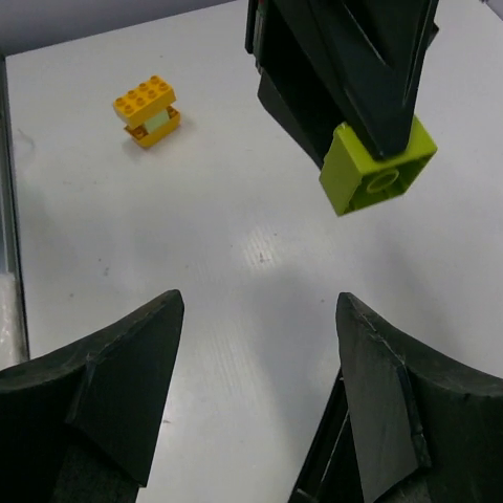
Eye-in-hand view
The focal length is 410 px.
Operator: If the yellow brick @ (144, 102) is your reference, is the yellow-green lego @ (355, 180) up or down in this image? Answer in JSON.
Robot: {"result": "down"}
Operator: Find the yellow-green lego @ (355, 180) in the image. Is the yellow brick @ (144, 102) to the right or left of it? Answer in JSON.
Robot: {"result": "left"}
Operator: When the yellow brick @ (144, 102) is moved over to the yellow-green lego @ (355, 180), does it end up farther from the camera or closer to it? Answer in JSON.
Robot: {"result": "closer"}
